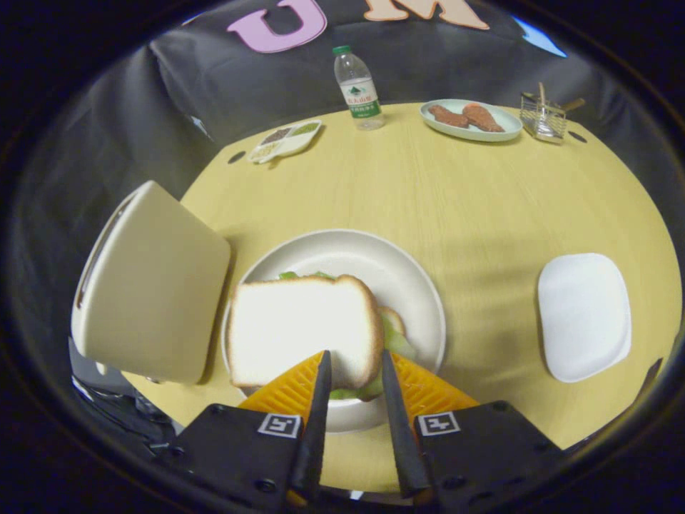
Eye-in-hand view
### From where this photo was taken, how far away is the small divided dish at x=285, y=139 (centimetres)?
around 47.3 cm

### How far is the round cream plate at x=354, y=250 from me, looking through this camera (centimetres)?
around 23.8 cm

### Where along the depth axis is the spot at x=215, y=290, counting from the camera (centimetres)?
around 26.8 cm

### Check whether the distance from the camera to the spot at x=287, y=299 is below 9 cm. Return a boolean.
false

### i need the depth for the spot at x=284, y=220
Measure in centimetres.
around 32.6 cm

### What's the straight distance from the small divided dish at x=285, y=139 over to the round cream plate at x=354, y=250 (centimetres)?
around 41.5 cm

